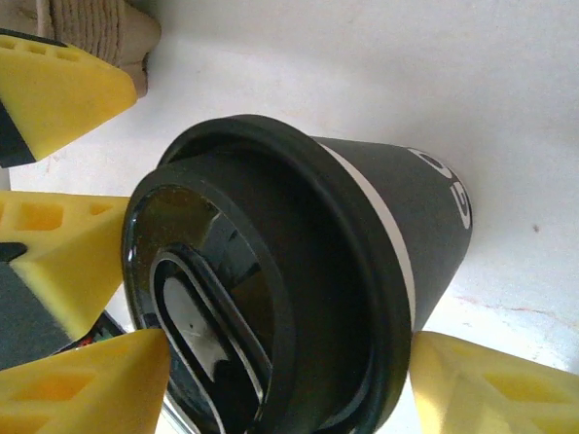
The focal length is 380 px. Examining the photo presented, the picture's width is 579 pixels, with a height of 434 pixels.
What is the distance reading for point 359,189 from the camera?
7.8 centimetres

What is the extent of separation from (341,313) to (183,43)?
0.805ft

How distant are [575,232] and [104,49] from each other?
25.8 centimetres

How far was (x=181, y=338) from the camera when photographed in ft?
0.31

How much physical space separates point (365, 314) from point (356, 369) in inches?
0.47

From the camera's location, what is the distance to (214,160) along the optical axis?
3.22 inches

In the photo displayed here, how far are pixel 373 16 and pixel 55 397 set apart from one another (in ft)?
0.60

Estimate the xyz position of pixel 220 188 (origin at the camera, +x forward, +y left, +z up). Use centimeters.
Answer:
(7.3, 1.3, 0.6)

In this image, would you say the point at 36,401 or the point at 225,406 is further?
the point at 225,406

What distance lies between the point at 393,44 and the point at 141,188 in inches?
5.29

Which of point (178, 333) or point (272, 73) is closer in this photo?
point (178, 333)

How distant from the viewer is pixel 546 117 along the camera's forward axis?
0.14 meters

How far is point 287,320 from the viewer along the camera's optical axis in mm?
67

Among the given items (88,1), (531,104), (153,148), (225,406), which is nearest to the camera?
(225,406)

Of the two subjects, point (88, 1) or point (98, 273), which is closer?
point (98, 273)

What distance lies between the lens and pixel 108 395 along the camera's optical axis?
6.5 centimetres

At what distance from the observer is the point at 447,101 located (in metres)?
0.16

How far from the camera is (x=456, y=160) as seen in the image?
0.16 m

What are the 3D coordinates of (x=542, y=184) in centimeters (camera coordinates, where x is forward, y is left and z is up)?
(14.5, -9.6, 1.2)

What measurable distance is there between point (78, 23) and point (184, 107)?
8.1 cm

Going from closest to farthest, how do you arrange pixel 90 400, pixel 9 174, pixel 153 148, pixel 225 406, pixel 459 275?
pixel 90 400 < pixel 225 406 < pixel 459 275 < pixel 153 148 < pixel 9 174

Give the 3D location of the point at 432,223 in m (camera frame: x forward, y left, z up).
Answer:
(0.111, -0.041, -0.002)

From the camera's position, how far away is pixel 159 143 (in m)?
0.30
